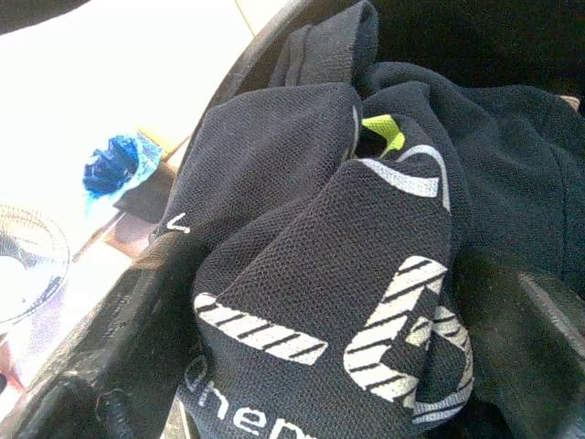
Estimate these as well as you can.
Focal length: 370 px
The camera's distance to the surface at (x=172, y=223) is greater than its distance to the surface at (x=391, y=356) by 4 centimetres.
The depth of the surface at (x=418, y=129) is 9 centimetres.
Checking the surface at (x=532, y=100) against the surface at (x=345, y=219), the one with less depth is the surface at (x=345, y=219).
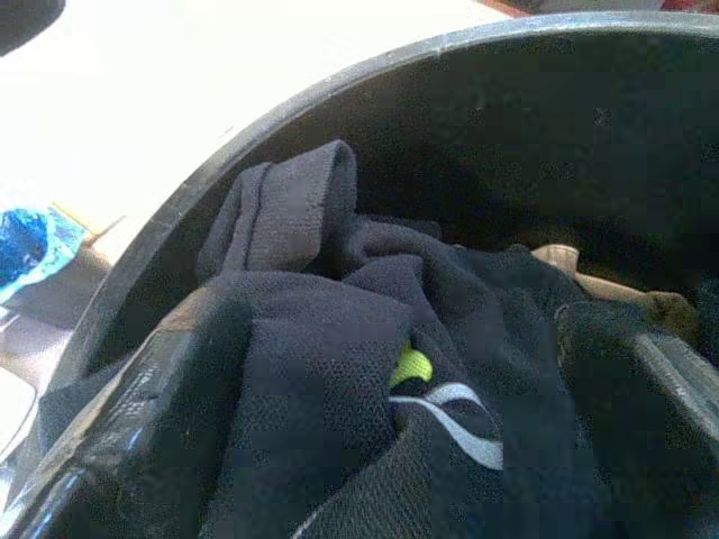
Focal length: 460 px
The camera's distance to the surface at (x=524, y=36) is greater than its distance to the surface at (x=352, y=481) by 10 centimetres.
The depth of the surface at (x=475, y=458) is 9 centimetres.
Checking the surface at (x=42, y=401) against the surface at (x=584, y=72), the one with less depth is the surface at (x=42, y=401).
